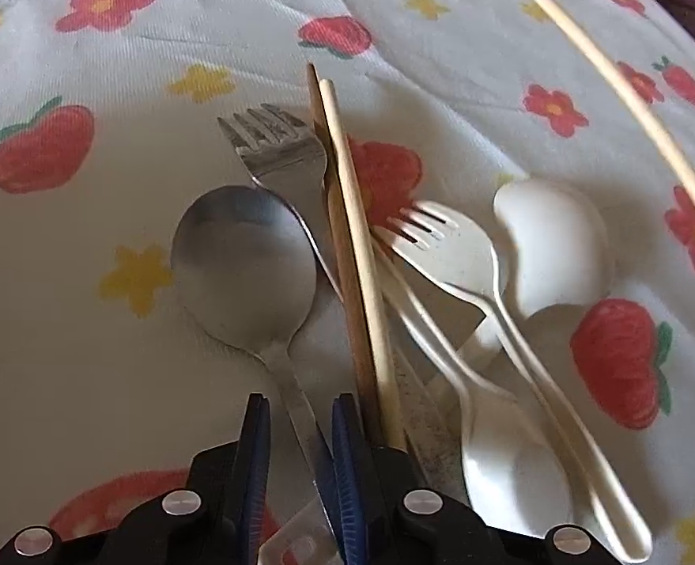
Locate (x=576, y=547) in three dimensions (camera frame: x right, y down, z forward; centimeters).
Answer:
(3.9, 4.3, 6.5)

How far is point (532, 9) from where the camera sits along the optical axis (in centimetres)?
25.8

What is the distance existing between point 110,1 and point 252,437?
0.804 feet

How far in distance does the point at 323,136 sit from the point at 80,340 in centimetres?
10.5

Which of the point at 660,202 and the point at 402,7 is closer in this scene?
the point at 660,202

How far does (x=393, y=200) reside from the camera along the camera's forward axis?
0.17 meters

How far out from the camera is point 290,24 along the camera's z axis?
21.3 cm

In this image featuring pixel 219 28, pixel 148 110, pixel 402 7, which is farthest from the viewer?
pixel 402 7

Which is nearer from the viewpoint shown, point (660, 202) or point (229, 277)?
point (229, 277)

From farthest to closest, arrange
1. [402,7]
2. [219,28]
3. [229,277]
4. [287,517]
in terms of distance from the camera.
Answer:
[402,7] > [219,28] > [229,277] > [287,517]

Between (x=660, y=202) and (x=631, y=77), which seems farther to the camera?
(x=631, y=77)

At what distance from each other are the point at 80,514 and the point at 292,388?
0.236 feet

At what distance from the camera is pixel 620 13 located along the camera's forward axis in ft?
0.95

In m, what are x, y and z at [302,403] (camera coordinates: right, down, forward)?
(-0.012, 0.034, 0.132)

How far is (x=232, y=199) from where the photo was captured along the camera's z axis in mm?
144

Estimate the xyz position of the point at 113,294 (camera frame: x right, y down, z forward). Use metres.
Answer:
(-0.073, 0.004, 0.140)

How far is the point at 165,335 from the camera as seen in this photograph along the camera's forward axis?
13.7cm

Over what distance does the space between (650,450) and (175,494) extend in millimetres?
155

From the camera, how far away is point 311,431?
0.423ft

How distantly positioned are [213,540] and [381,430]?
0.212ft

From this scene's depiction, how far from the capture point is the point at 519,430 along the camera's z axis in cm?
12.1

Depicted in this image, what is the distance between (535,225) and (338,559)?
117mm

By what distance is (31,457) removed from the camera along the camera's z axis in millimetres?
113
